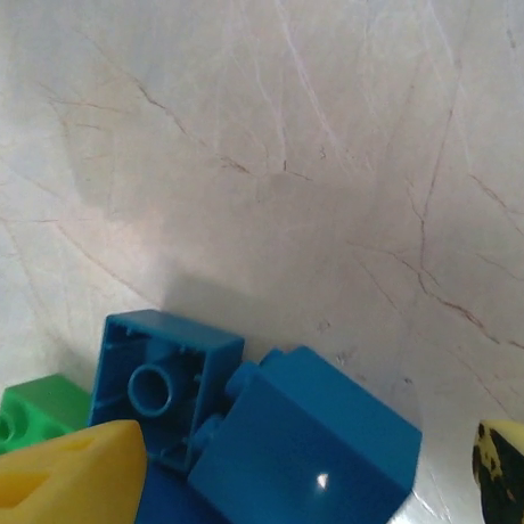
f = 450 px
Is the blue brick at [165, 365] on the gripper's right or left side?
Left.
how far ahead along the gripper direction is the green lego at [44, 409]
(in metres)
Around 0.031 metres.
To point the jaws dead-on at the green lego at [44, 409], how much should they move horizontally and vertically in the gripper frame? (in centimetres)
Left by 7.7 centimetres and down by 2.0 centimetres.
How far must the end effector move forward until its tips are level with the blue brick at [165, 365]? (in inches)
Around 1.0 inches.
